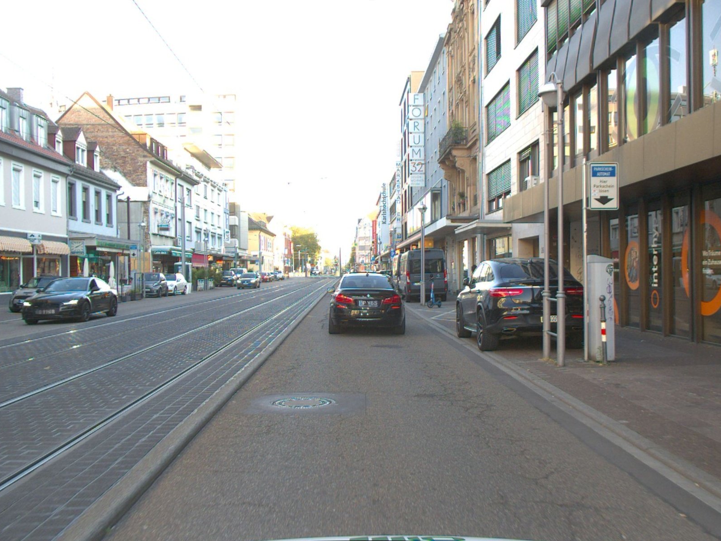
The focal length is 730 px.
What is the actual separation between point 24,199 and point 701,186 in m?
32.9

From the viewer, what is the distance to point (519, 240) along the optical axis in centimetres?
2924

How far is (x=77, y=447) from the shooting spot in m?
6.24

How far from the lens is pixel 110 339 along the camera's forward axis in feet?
54.5

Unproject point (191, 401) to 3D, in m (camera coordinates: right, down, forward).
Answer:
(-1.93, 1.43, 8.32)

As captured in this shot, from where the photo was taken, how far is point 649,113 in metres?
16.7

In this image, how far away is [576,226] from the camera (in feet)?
80.8

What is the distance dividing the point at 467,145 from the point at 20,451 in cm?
3523

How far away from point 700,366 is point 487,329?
378 centimetres

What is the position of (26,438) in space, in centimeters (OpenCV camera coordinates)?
(-300, 144, 659)

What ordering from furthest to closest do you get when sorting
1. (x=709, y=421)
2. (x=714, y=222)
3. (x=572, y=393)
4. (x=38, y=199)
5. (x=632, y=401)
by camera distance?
(x=38, y=199) → (x=714, y=222) → (x=572, y=393) → (x=632, y=401) → (x=709, y=421)

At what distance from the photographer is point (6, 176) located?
35054mm

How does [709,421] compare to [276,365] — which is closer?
[709,421]

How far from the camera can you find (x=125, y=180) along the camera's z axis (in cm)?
6028

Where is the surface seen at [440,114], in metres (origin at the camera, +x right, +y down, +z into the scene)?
(5.83, -10.88, 53.13)

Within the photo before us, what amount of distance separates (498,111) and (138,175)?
36.7 meters

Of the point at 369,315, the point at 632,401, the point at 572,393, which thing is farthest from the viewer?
the point at 369,315

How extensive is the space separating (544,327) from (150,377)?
21.9ft

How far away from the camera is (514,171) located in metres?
29.7

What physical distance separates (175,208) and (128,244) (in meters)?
20.7

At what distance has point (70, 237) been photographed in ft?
140

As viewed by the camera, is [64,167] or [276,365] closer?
[276,365]
